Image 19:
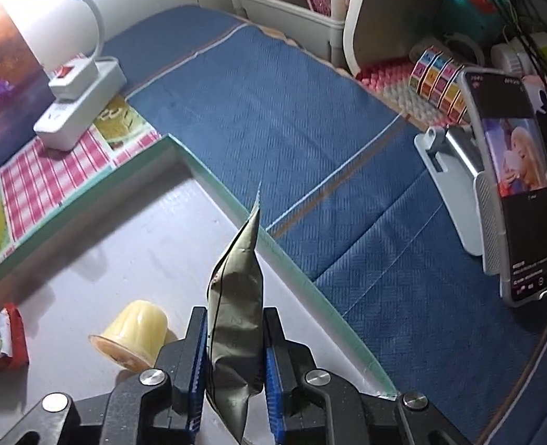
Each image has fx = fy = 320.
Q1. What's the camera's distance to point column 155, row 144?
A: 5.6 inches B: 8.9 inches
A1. B

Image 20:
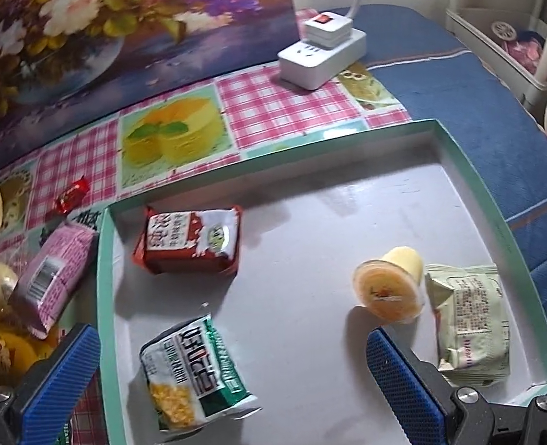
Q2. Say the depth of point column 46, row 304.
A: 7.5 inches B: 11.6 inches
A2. A

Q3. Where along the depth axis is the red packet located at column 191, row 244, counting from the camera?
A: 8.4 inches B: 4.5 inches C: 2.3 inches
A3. A

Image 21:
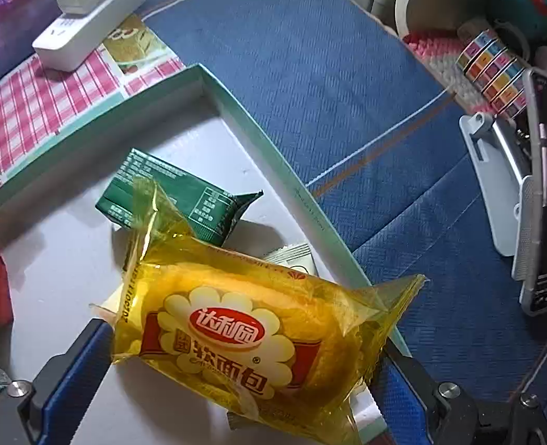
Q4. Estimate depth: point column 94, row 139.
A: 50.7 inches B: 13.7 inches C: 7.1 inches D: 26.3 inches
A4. C

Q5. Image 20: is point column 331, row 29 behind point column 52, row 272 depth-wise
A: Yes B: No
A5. A

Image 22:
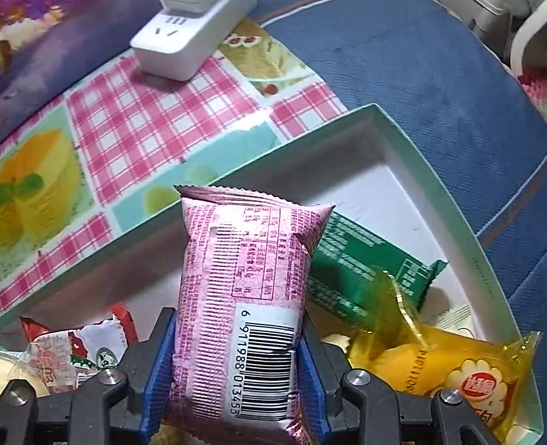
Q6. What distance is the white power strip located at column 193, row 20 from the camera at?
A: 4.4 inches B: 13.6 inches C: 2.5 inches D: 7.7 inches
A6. D

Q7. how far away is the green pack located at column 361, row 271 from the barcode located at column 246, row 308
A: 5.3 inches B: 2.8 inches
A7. B

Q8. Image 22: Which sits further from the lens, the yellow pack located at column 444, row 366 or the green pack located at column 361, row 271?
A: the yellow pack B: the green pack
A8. B

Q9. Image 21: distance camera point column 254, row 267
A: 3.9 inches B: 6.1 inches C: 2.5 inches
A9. A

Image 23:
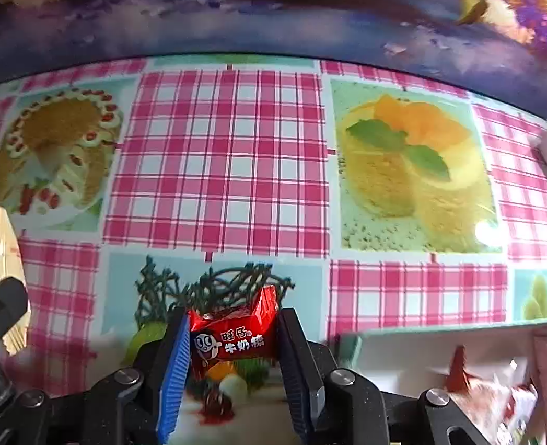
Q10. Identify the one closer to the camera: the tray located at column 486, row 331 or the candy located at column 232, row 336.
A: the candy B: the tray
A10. A

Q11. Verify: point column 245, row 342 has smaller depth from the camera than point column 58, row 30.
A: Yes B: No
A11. A

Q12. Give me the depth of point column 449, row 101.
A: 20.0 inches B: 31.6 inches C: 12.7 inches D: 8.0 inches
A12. D

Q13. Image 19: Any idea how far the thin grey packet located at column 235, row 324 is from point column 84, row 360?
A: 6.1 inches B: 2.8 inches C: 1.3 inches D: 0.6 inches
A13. A

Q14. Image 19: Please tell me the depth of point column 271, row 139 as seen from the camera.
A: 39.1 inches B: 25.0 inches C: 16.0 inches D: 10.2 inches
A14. D

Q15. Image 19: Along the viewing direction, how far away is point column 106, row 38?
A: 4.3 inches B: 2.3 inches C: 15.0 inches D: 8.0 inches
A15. C

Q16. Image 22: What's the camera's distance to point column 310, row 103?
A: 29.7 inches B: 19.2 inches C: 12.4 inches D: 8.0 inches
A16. D

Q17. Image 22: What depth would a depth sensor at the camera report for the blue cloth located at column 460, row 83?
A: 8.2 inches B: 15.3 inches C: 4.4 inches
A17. A

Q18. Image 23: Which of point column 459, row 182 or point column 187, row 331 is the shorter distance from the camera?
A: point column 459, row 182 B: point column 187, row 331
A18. B

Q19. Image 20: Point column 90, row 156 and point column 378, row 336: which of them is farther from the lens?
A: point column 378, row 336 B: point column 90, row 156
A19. B

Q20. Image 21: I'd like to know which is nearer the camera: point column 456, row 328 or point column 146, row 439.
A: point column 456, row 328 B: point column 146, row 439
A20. B

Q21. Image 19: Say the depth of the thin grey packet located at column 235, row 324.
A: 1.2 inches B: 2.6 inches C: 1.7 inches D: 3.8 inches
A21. D

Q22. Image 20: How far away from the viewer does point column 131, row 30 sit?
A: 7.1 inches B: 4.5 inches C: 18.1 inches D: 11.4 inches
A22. D

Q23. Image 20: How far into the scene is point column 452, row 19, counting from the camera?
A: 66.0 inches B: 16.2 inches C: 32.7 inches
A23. B

